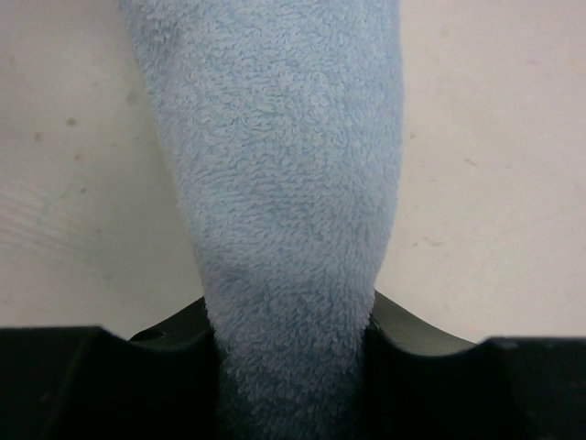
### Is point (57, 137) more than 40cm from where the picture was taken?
no

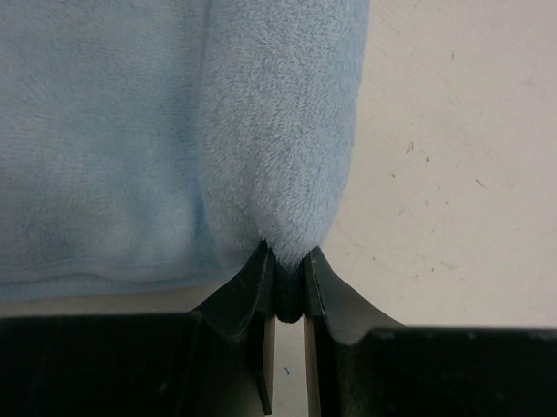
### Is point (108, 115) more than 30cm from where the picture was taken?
no

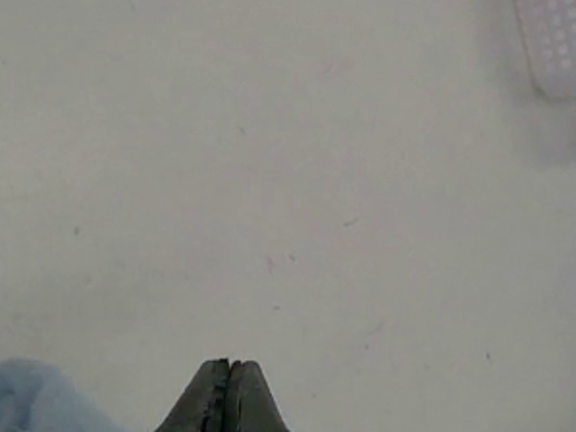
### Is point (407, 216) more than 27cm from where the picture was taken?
yes

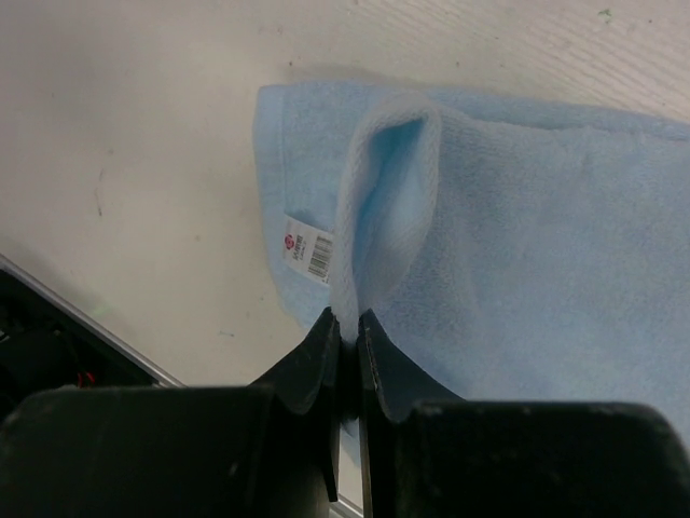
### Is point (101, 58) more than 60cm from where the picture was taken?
no

